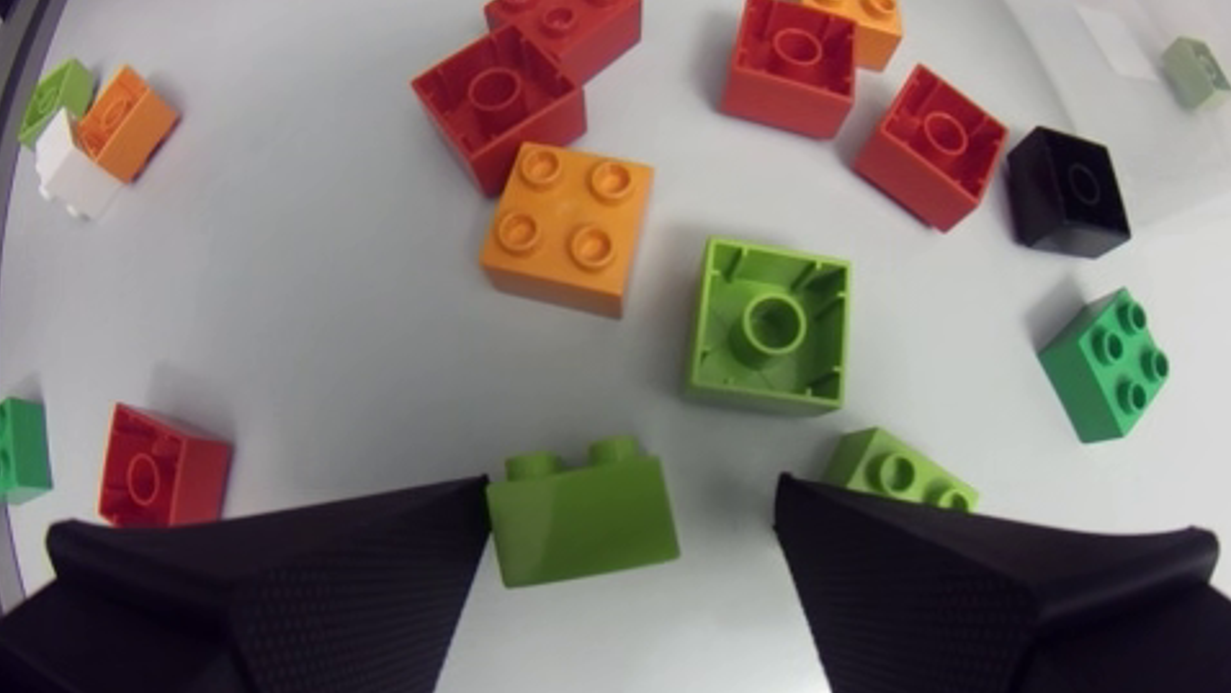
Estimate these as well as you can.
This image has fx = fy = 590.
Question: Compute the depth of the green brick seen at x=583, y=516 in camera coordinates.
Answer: 9.7 cm

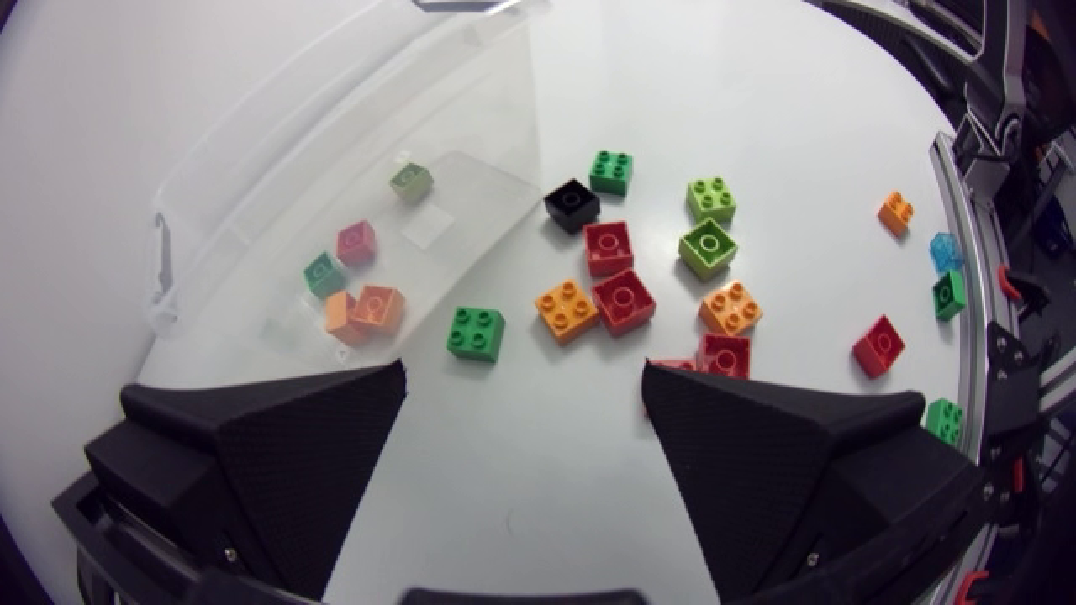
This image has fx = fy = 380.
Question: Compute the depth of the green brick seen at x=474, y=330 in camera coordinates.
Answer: 25.2 cm

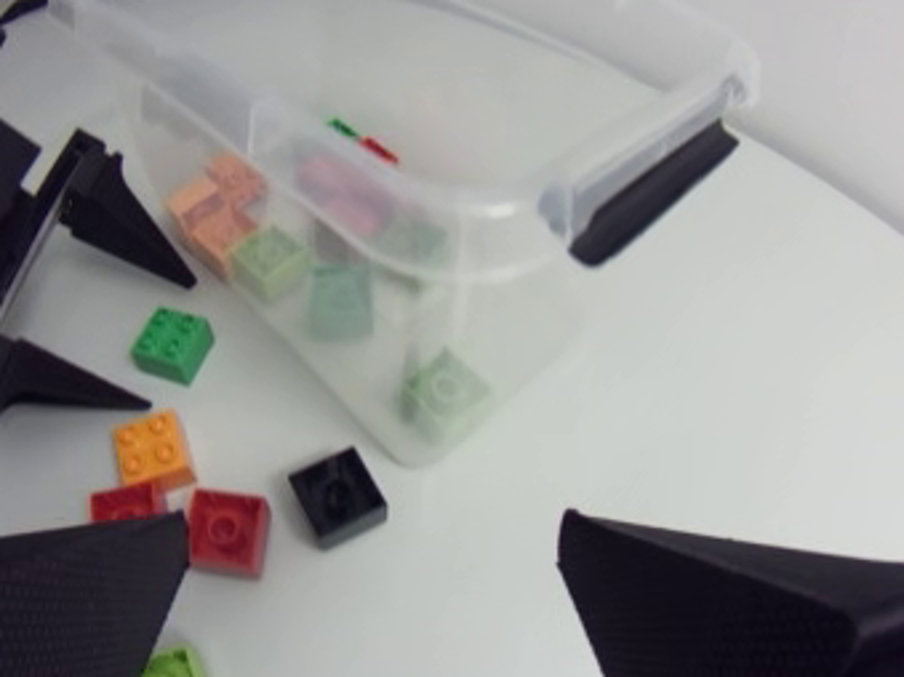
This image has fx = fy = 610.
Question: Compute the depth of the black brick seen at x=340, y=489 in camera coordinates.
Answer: 25.5 cm

